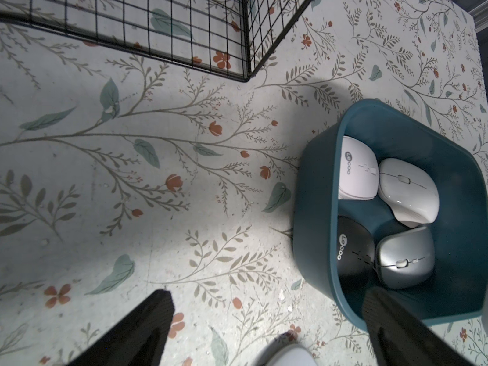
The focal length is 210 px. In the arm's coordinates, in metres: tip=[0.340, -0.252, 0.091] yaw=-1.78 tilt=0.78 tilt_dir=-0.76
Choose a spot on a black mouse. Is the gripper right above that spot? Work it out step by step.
Black mouse: pixel (356, 247)
Where the gripper would land: (220, 266)
Gap right in the image ≈ 0.114 m
Gap up in the image ≈ 0.012 m
Image right, in the arm's axes = (cos(yaw), sin(yaw)) = (cos(-1.78), sin(-1.78)) = (-0.208, -0.978)
Image up, in the arm's axes = (-sin(yaw), cos(yaw)) = (0.978, -0.208)
Move = gap right * image right + gap up * image up = 0.114 * (-0.208, -0.978) + 0.012 * (0.978, -0.208) = (-0.012, -0.114) m
New position = tip + move = (0.340, -0.252) + (-0.012, -0.114) = (0.328, -0.366) m
Length of the move = sqrt((-0.012)^2 + (-0.114)^2) = 0.115 m
Lined up (within 0.02 m)? 0.115 >= 0.02, so no
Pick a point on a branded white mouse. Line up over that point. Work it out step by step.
Branded white mouse: pixel (407, 189)
Where the gripper would land: (220, 266)
Gap right in the image ≈ 0.205 m
Gap up in the image ≈ 0.066 m
Image right, in the arm's axes = (cos(yaw), sin(yaw)) = (cos(-1.78), sin(-1.78)) = (-0.208, -0.978)
Image up, in the arm's axes = (-sin(yaw), cos(yaw)) = (0.978, -0.208)
Move = gap right * image right + gap up * image up = 0.205 * (-0.208, -0.978) + 0.066 * (0.978, -0.208) = (0.022, -0.214) m
New position = tip + move = (0.340, -0.252) + (0.022, -0.214) = (0.362, -0.466) m
Length of the move = sqrt(0.022^2 + (-0.214)^2) = 0.215 m
Lined up before moving (within 0.02 m)? 0.215 >= 0.02, so no
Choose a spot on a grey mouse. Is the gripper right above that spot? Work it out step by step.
Grey mouse: pixel (405, 250)
Where the gripper would land: (220, 266)
Gap right in the image ≈ 0.195 m
Gap up in the image ≈ 0.003 m
Image right, in the arm's axes = (cos(yaw), sin(yaw)) = (cos(-1.78), sin(-1.78)) = (-0.208, -0.978)
Image up, in the arm's axes = (-sin(yaw), cos(yaw)) = (0.978, -0.208)
Move = gap right * image right + gap up * image up = 0.195 * (-0.208, -0.978) + 0.003 * (0.978, -0.208) = (-0.038, -0.191) m
New position = tip + move = (0.340, -0.252) + (-0.038, -0.191) = (0.302, -0.443) m
Length of the move = sqrt((-0.038)^2 + (-0.191)^2) = 0.195 m
Lined up (within 0.02 m)? 0.195 >= 0.02, so no
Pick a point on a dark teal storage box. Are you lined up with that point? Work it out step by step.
Dark teal storage box: pixel (446, 299)
Where the gripper would land: (220, 266)
Gap right in the image ≈ 0.228 m
Gap up in the image ≈ -0.043 m
Image right, in the arm's axes = (cos(yaw), sin(yaw)) = (cos(-1.78), sin(-1.78)) = (-0.208, -0.978)
Image up, in the arm's axes = (-sin(yaw), cos(yaw)) = (0.978, -0.208)
Move = gap right * image right + gap up * image up = 0.228 * (-0.208, -0.978) + (-0.043) * (0.978, -0.208) = (-0.089, -0.214) m
New position = tip + move = (0.340, -0.252) + (-0.089, -0.214) = (0.251, -0.466) m
Length of the move = sqrt((-0.089)^2 + (-0.214)^2) = 0.232 m
Lined up (within 0.02 m)? 0.232 >= 0.02, so no
